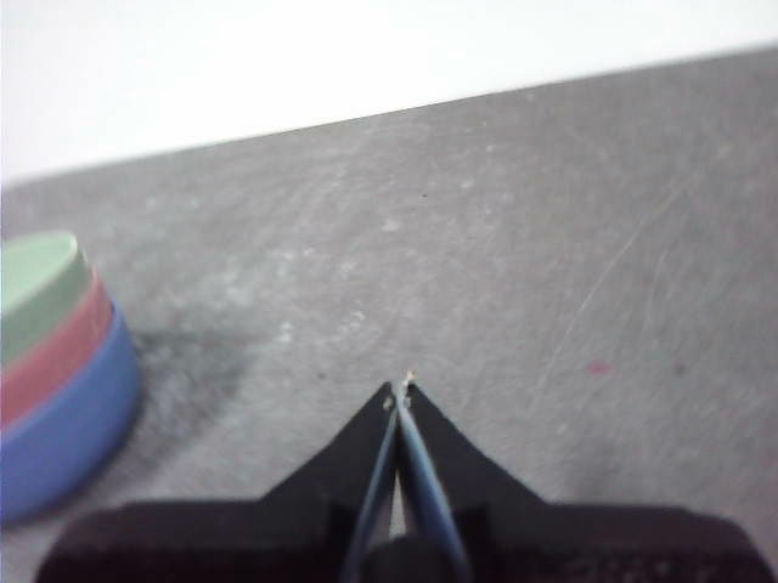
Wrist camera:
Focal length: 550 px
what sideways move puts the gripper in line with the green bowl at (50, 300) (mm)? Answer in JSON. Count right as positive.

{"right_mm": -165}

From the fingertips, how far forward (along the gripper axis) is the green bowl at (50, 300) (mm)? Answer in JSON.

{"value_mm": 137}

